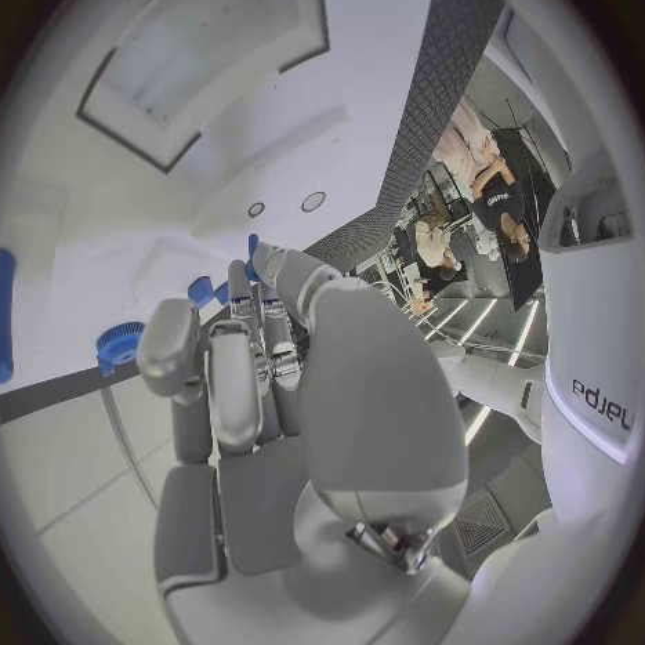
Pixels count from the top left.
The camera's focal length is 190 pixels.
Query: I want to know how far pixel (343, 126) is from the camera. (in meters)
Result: Pixel (343, 126) sits about 0.091 m away.
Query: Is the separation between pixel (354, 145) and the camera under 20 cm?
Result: yes
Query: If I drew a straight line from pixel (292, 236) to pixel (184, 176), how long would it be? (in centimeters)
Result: Straight line: 12.8 cm.
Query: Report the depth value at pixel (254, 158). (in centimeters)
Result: Looks like 8.2 cm.
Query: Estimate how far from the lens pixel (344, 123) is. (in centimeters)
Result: The camera is 8.9 cm from pixel (344, 123).
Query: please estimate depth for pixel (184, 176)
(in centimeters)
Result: Estimated at 6.4 cm.
